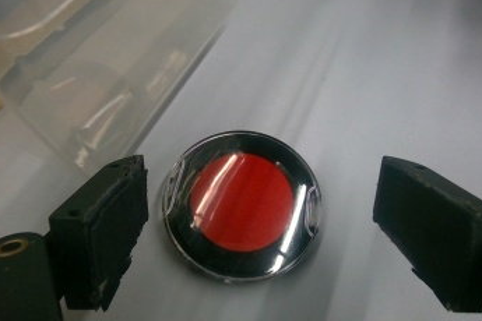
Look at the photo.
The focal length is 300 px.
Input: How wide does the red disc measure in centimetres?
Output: Around 4.0 cm, I'd say.
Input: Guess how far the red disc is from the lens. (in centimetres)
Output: The camera is 12.1 cm from the red disc.
